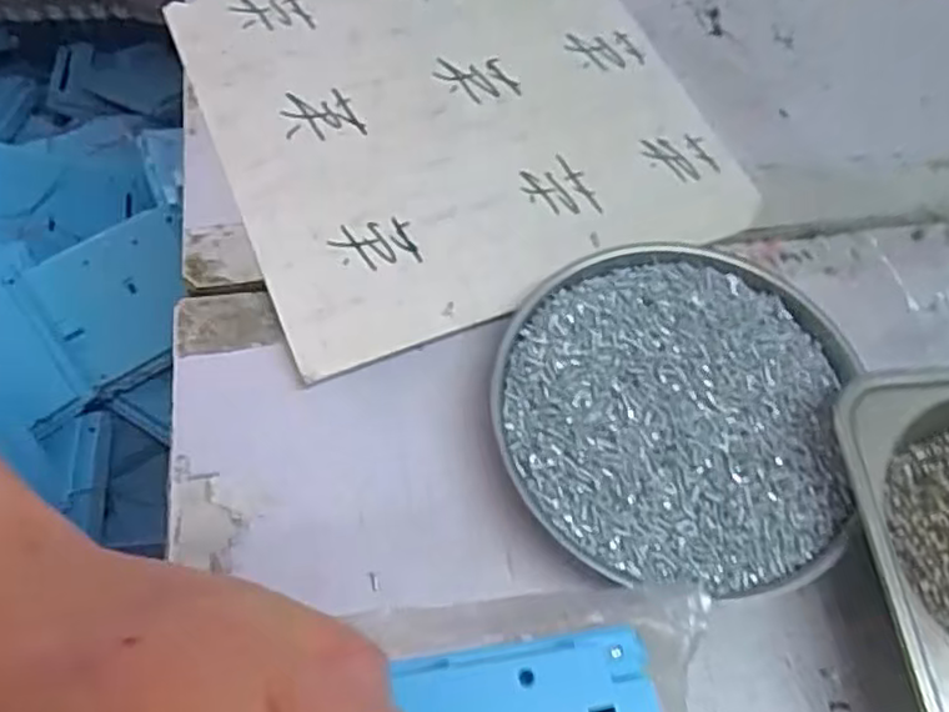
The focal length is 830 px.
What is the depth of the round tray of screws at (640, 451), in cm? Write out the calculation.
Endpoints: (492, 373), (860, 373)
Physical size ~ 13.7 cm
Size in pixels = 860 - 492 = 368 px
Depth = focal length * physical size / size in pixels = 830 * 13.7 / 368 = 30.9 cm
